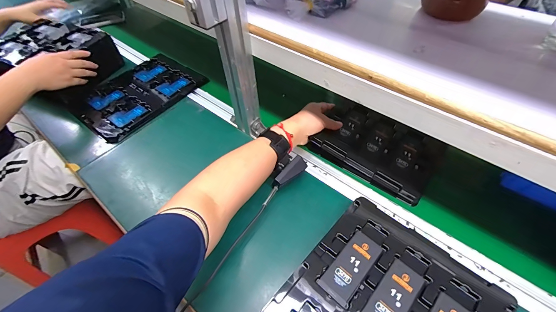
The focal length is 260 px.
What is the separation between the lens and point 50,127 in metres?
0.61

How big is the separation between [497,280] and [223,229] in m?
0.42

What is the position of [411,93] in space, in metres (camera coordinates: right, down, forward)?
(0.164, -0.077, 0.319)

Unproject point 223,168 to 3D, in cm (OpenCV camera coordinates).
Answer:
(-8.4, 1.9, 40.0)

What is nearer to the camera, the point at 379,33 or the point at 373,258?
the point at 373,258

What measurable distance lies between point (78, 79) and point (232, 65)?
0.45 metres

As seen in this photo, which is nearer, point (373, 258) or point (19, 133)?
point (373, 258)

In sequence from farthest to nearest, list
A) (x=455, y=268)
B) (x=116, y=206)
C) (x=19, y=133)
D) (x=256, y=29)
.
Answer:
(x=19, y=133) > (x=116, y=206) > (x=256, y=29) > (x=455, y=268)

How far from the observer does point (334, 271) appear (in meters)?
0.36

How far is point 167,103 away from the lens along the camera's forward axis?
649mm

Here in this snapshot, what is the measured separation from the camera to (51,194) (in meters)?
0.64

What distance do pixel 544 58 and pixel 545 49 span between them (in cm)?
1.1

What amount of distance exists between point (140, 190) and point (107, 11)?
0.91 meters

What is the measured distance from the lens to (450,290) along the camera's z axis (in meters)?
0.34

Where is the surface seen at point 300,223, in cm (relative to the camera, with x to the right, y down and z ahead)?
(4.2, 12.5, 47.9)

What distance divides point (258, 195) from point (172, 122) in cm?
30.7

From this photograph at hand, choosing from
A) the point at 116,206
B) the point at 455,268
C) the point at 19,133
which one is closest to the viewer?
the point at 455,268

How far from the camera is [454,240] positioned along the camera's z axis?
1.405 feet

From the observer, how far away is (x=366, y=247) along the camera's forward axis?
374mm

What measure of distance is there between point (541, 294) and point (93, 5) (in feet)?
4.69

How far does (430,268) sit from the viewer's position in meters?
0.35

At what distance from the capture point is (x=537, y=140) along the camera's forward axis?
26.4 cm
